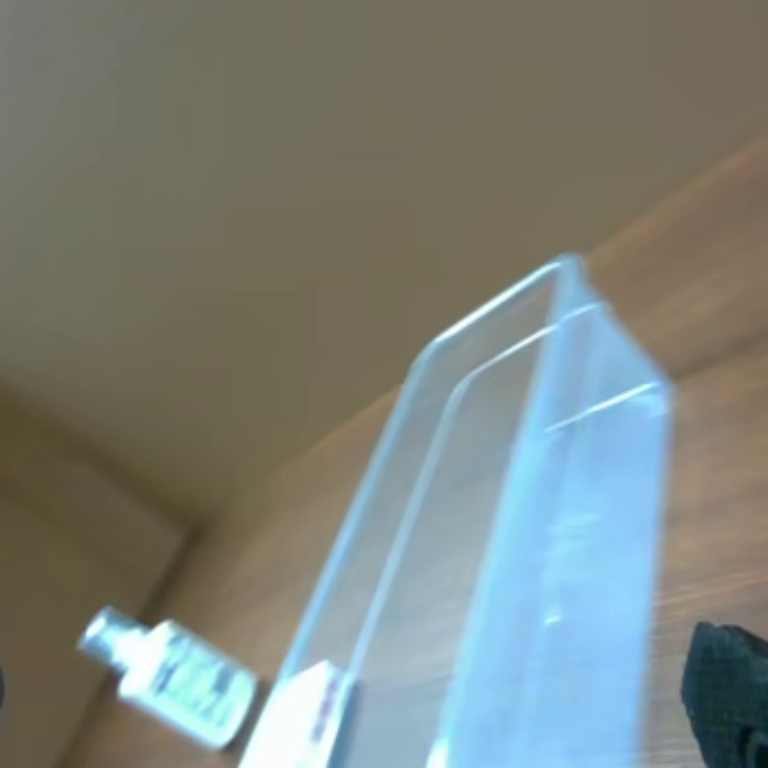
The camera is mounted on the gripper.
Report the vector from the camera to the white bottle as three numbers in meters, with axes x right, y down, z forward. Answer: (-0.134, 0.220, 0.539)
